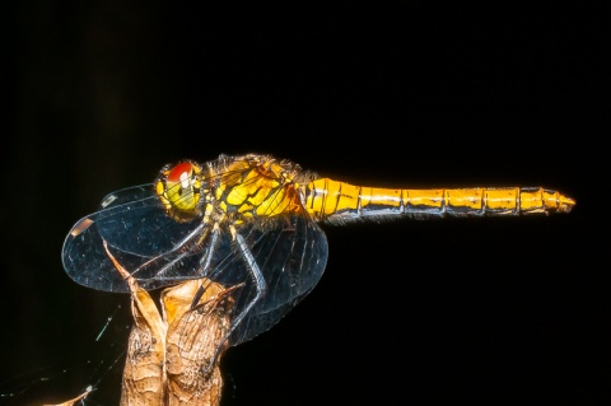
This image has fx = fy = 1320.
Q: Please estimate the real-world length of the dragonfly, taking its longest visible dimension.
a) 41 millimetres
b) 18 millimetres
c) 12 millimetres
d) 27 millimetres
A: a
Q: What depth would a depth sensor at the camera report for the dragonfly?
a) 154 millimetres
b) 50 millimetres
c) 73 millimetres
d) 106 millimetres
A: d
